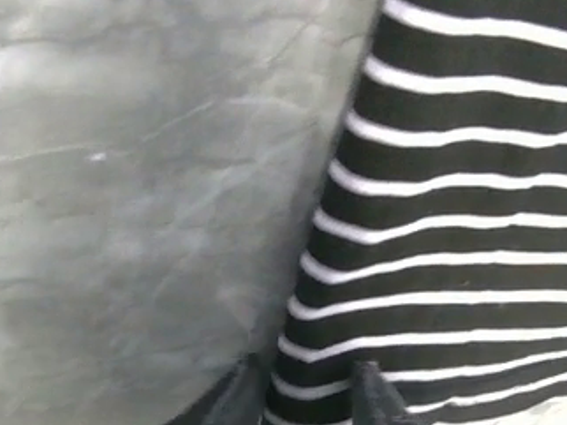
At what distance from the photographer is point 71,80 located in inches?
4.15

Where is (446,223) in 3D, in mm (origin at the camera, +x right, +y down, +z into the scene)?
(32, 2, 134)

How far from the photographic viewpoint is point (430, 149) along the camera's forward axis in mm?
122

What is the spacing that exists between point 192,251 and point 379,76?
0.149 feet

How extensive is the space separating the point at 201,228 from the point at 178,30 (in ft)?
0.116

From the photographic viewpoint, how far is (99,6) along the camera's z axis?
4.00 inches

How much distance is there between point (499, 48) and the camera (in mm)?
116

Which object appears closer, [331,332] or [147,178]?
[147,178]

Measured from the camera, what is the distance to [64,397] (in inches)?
5.34

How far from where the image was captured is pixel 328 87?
120mm

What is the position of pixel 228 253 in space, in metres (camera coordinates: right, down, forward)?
(-0.010, 0.008, 0.131)

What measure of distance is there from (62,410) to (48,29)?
7.5 cm

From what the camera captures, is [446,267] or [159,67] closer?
[159,67]

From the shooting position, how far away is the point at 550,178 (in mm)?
138

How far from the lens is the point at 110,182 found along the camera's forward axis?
0.380 ft

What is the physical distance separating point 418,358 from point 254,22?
0.082m

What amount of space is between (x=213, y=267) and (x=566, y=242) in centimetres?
7.7

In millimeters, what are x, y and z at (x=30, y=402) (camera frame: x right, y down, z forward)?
(-49, 37, 134)

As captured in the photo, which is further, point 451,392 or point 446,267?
point 451,392

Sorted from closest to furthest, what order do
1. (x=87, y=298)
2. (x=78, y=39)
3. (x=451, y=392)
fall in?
(x=78, y=39)
(x=87, y=298)
(x=451, y=392)

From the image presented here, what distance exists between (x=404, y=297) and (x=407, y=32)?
54 mm

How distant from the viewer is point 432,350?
0.152m

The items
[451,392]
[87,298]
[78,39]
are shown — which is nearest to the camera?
[78,39]
